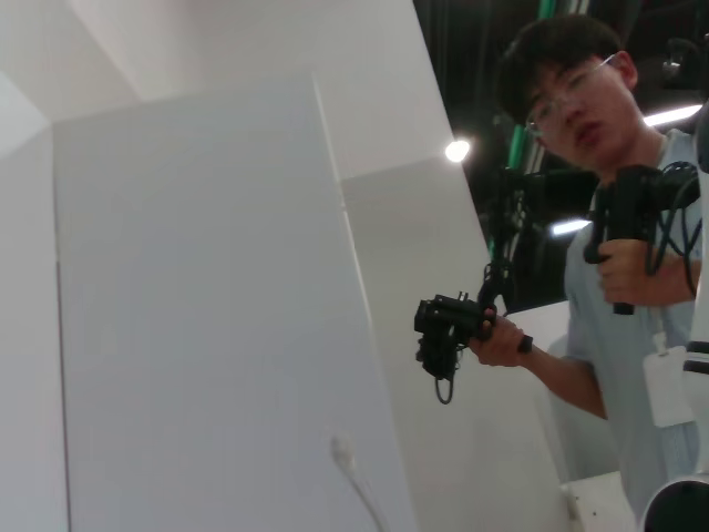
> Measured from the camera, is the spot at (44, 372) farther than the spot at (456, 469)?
nope
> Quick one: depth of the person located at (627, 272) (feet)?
Estimated at 2.7 feet.
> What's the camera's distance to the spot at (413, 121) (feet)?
Its depth is about 7.1 feet.
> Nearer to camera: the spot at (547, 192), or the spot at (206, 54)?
The spot at (547, 192) is closer to the camera.
